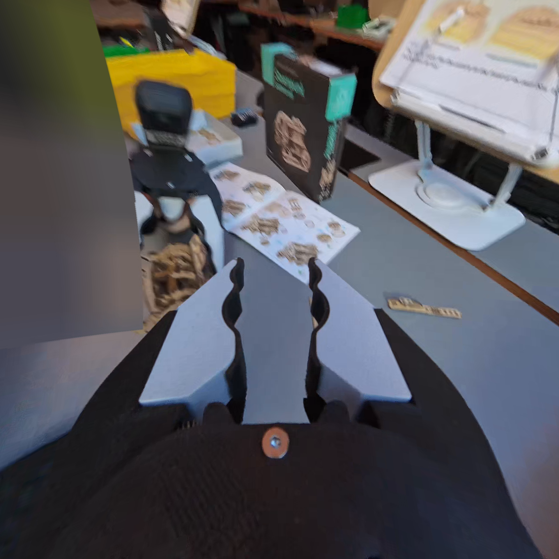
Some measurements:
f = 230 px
Farther one, point <525, 74> or point <458, 52>?
Answer:
point <458, 52>
Give the depth of point <297, 13> relative to the camera. [centimeters] Write numbers in words.
Answer:
one hundred ninety-one centimetres
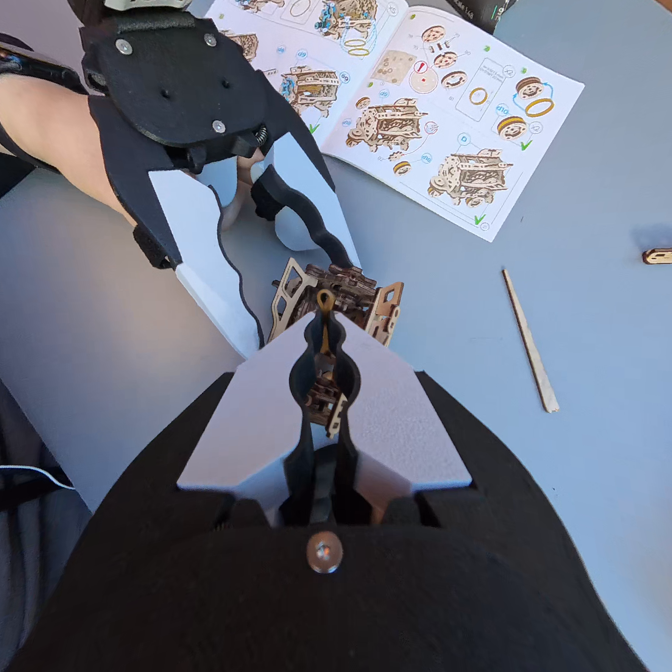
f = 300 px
Farther one, point <424, 608> or point <488, 287>?
Answer:
point <488, 287>
Give the depth of point <370, 265> relative to the camera. [centimeters] Write numbers in words.
Answer:
twenty-three centimetres
